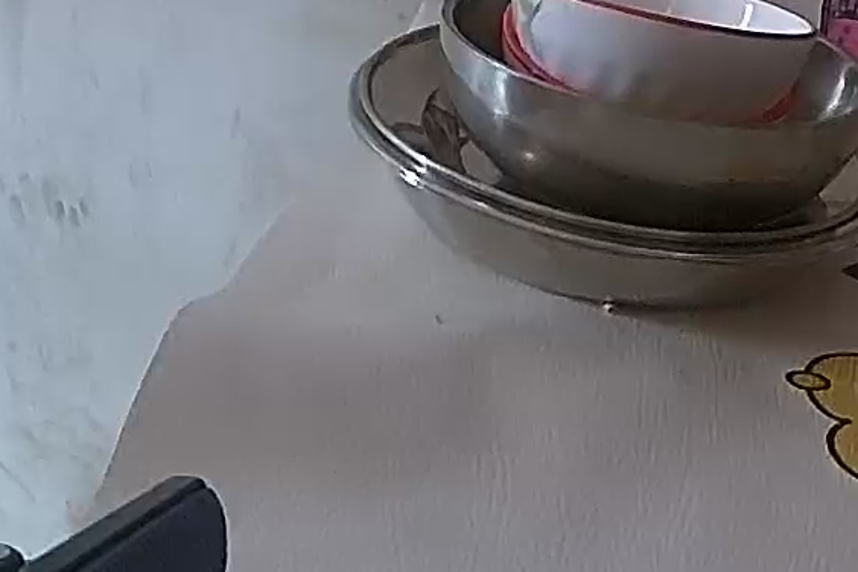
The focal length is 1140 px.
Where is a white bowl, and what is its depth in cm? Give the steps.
Location: (676, 47)
Opposite edges: (512, 10), (798, 74)
Size in pixels = √((798 − 512)² + (74 − 10)²) = 293 px
Physical size ≈ 7.8 cm
Distance from the camera = focal length × physical size / size in pixels = 1140 × 7.8 / 293 = 30.3 cm
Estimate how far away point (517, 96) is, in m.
0.29
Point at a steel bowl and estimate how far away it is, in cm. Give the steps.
Location: (575, 149)
Opposite edges: (448, 76), (852, 158)
Size in pixels = √((852 − 448)² + (158 − 76)²) = 412 px
Physical size ≈ 11.2 cm
Distance from the camera = focal length × physical size / size in pixels = 1140 × 11.2 / 412 = 31.0 cm
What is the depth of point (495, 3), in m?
0.34
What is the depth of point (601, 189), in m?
0.29
